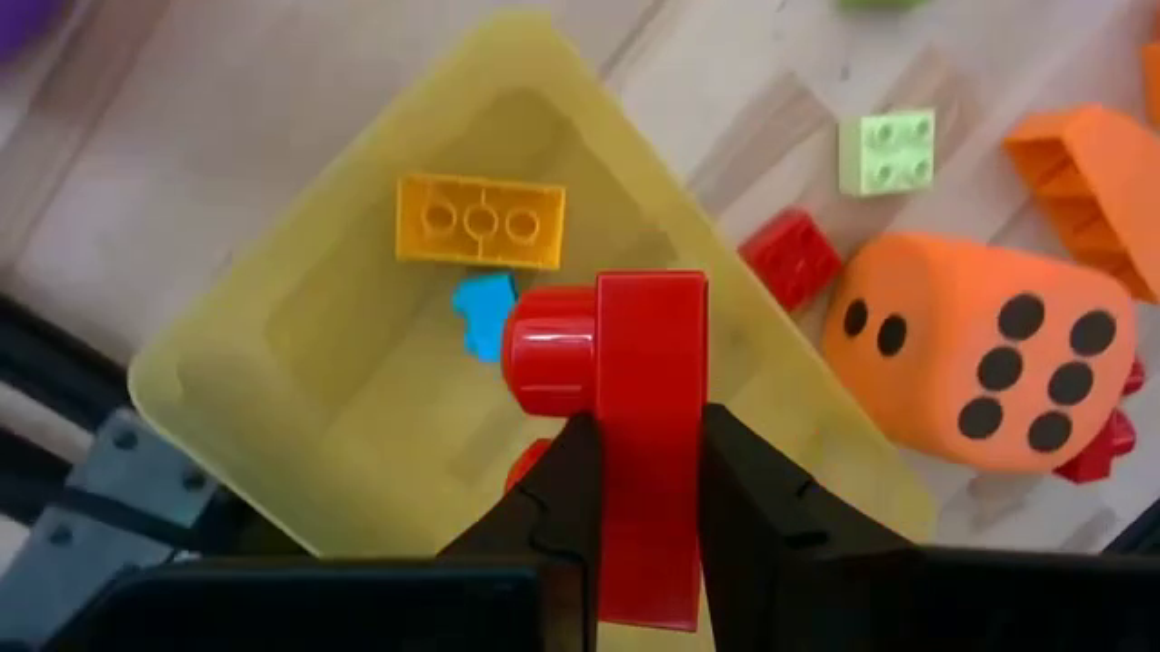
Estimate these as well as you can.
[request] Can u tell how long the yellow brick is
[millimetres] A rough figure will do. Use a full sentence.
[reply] The object referred to as the yellow brick is roughly 66 millimetres long.
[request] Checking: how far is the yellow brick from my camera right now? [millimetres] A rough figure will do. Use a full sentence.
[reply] The yellow brick is at a depth of 233 millimetres.
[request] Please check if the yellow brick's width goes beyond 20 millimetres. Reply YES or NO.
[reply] YES.
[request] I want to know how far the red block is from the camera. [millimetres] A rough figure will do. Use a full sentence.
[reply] Looking through the camera, the red block is about 101 millimetres away.
